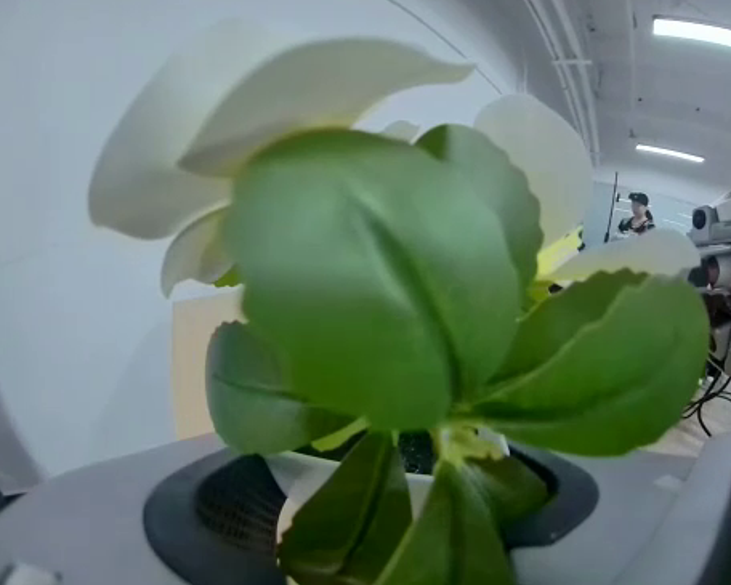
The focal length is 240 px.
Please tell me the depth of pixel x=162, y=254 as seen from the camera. Approximately 59.8 centimetres.
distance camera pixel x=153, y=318 Approximately 61.9 centimetres.
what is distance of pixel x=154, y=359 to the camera Approximately 64.3 centimetres.
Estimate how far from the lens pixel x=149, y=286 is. Approximately 59.4 centimetres.
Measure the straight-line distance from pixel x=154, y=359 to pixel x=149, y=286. Approximately 25.0 centimetres.
